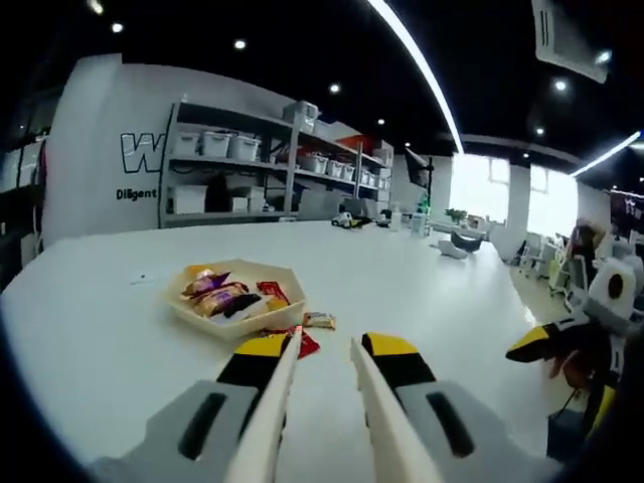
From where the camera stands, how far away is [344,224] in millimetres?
1175

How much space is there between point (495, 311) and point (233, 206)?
2.477 metres

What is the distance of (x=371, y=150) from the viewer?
458.5cm

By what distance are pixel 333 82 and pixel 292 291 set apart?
360.0 cm

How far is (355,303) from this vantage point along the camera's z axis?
32.4cm

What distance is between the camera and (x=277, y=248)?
625mm

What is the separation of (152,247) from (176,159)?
148.0cm

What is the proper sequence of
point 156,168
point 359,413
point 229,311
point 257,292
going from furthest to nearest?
point 156,168
point 257,292
point 229,311
point 359,413

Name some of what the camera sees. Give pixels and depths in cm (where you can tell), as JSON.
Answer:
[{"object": "tan container", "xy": [233, 319]}, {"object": "white table", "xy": [423, 292], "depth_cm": 37.9}, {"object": "small orange packet", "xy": [320, 320], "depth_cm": 25.1}, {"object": "red packet", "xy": [302, 344]}]

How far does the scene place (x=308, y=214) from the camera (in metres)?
2.313

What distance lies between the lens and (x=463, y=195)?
14.809 ft

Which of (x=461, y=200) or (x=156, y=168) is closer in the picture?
(x=156, y=168)

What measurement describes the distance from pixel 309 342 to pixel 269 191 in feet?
9.653

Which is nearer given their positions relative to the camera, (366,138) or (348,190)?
(348,190)

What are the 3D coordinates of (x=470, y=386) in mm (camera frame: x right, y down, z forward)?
(143, 144, 135)

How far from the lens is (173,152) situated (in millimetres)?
1454

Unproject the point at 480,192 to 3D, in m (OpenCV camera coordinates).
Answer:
(3.903, -1.236, 4.213)

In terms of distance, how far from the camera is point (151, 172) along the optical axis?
1654 mm
